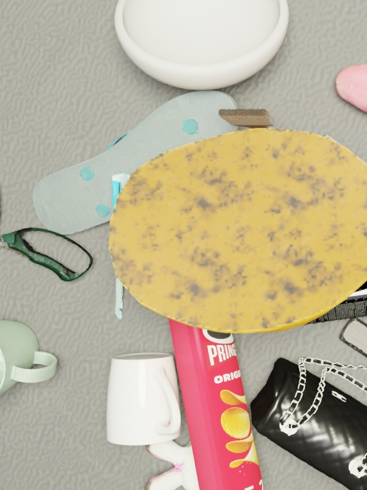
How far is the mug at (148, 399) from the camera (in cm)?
67.7
